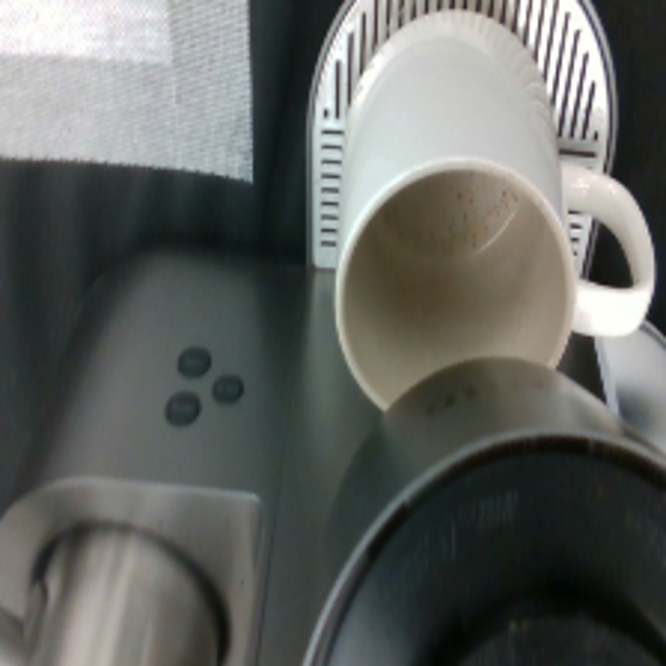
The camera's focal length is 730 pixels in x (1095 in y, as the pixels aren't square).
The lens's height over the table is 34.9 centimeters.
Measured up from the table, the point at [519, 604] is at 25.1 centimeters.
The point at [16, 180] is 0.0 centimeters above the table.
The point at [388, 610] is 25.2 centimeters above the table.
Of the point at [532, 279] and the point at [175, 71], the point at [532, 279] is higher.
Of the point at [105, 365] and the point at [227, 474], the point at [227, 474] is higher.
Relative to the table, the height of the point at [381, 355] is 9.2 centimeters.
